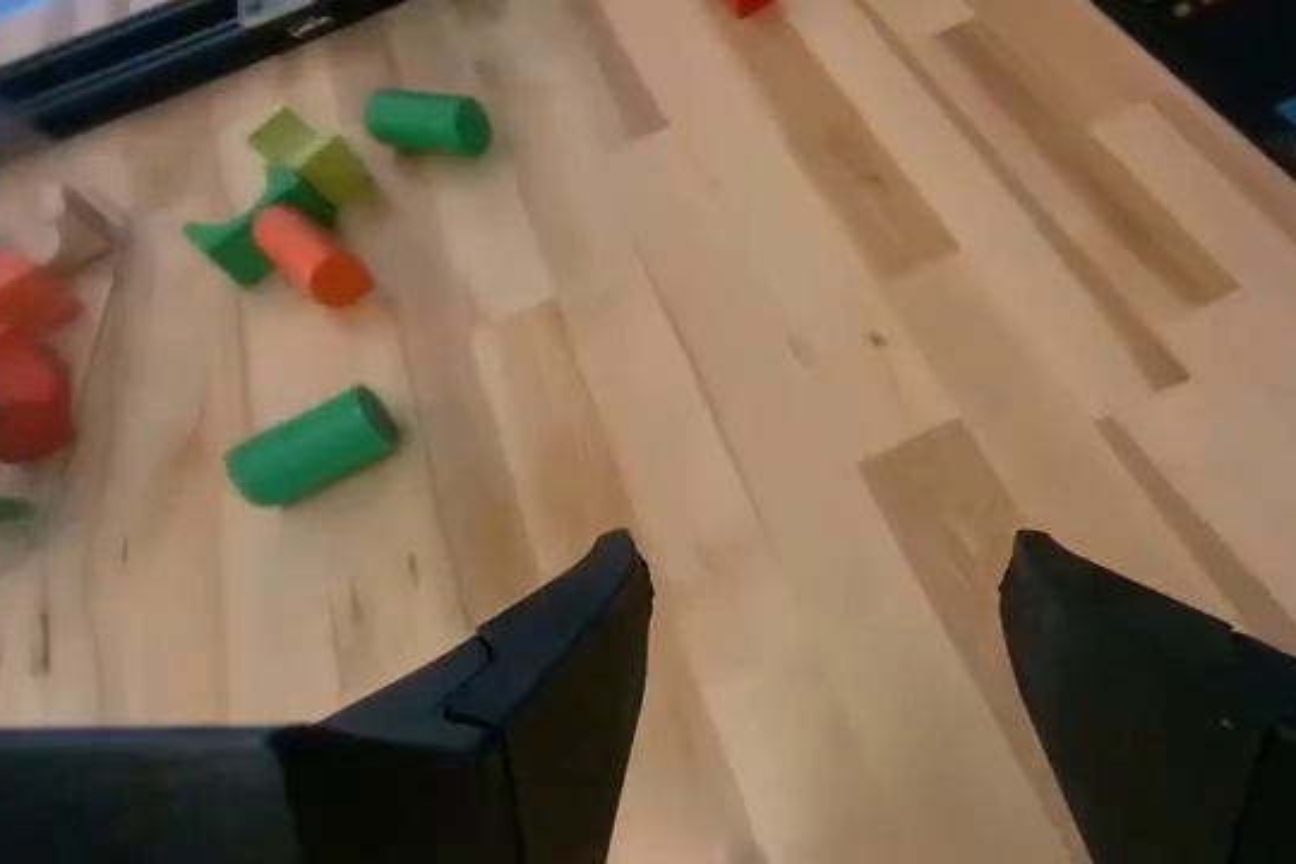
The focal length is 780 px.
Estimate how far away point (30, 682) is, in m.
0.320
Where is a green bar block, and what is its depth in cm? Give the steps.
Position in the image: (289, 142)
Edges: (264, 123), (367, 189)
Size in pixels = √((367 − 264)² + (189 − 123)²) = 122 px
Real size ≈ 6.4 cm
Depth = focal length × real size / size in pixels = 780 × 6.4 / 122 = 40.9 cm
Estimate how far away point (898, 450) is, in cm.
30.7
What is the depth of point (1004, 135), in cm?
37.3
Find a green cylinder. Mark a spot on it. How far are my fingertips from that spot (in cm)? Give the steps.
Where the fingertips would meet: at (823, 575), depth ≈ 11.0 cm
Green cylinder: at (337, 440), depth ≈ 32.4 cm
Ahead = object depth − fingertip depth = 32.4 − 11.0 = 21.4 cm
Right of the fingertips ≈ -18.4 cm
Down from the fingertips ≈ -1.9 cm
Straight-line distance = √(ahead² + right² + down²) = √(21.4² + (-18.4)² + (-1.9)²) = 28.3 cm
